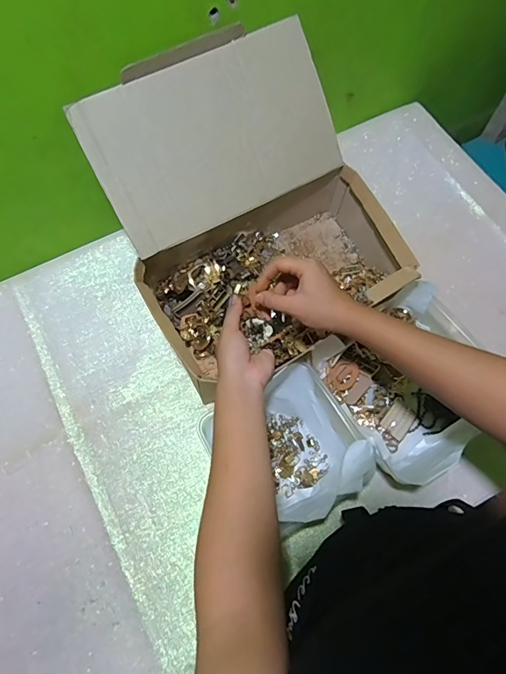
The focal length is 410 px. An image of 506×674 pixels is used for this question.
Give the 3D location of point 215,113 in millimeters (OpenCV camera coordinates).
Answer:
(-48, -286, 524)

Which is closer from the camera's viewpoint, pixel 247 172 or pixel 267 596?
pixel 267 596

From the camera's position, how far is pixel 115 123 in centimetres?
49.1

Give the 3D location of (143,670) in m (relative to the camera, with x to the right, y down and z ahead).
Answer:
(-0.122, 0.371, 0.459)

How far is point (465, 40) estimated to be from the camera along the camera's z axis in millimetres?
730

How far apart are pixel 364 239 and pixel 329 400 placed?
26.3 cm

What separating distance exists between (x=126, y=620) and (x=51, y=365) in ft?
1.125

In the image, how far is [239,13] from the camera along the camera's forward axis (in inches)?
18.88

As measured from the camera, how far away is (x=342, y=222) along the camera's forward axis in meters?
0.662

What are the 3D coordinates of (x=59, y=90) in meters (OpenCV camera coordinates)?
(-0.214, -0.272, 0.450)

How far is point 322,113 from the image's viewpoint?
55.1 cm

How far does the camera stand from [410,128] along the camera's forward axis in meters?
0.738

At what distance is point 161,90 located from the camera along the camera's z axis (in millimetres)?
497

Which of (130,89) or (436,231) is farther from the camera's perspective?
(436,231)

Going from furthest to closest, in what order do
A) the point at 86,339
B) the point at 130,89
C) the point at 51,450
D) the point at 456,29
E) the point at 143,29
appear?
the point at 456,29 → the point at 86,339 → the point at 51,450 → the point at 130,89 → the point at 143,29

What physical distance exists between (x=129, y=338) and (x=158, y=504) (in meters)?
0.237

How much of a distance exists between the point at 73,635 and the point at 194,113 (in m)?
0.641

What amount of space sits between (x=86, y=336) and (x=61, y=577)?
1.030ft

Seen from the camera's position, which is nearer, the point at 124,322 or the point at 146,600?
the point at 146,600

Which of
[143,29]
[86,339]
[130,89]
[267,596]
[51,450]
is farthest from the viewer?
[86,339]

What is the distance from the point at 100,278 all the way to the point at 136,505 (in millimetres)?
347

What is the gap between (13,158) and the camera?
499mm

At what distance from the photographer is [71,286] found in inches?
25.49
